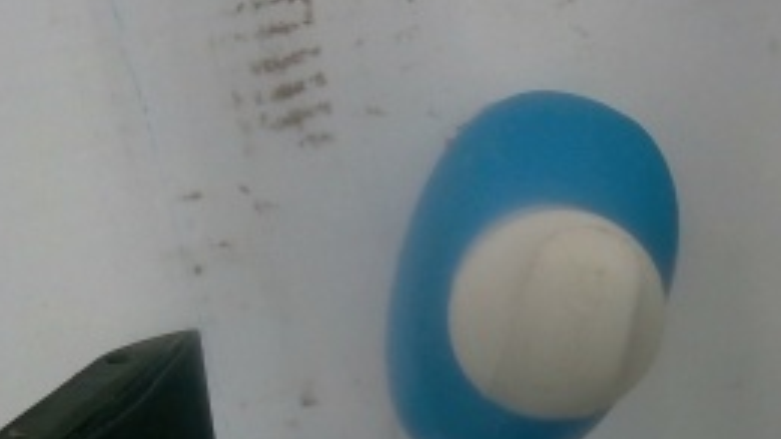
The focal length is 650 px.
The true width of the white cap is 3.1 centimeters.
